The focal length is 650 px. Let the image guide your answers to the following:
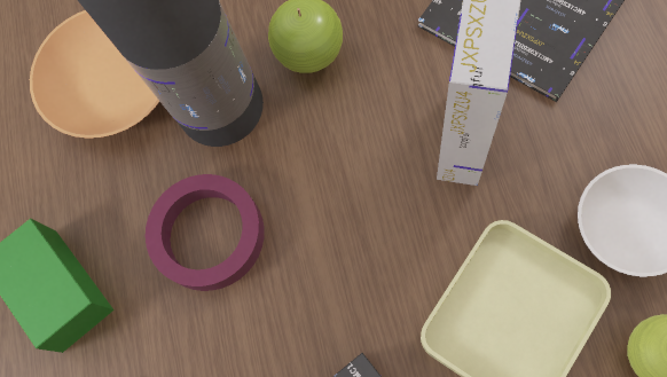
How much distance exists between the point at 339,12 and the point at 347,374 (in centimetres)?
36.7

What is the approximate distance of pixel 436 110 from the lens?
0.631m

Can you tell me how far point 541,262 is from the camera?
1.869ft

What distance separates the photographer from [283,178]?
626 millimetres

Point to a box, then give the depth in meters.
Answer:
[45,287], 0.567 meters

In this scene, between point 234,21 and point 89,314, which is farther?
point 234,21

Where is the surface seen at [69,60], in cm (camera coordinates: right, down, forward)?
(-27.5, -13.4, 68.3)

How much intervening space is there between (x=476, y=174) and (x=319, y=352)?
8.30 inches

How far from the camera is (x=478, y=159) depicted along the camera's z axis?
541mm

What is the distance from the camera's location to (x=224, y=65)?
21.06 inches

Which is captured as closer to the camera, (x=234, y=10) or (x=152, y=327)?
(x=152, y=327)

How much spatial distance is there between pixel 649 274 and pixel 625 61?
0.217 metres

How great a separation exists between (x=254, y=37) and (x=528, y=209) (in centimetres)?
32.7

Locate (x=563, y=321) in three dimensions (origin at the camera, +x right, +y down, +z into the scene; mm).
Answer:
(198, 115, 552)

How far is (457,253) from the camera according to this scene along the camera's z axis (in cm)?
58.4

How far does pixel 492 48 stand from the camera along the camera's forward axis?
0.430 meters

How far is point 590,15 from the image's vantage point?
634mm

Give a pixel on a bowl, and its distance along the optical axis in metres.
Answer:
(86, 83), 0.679 metres
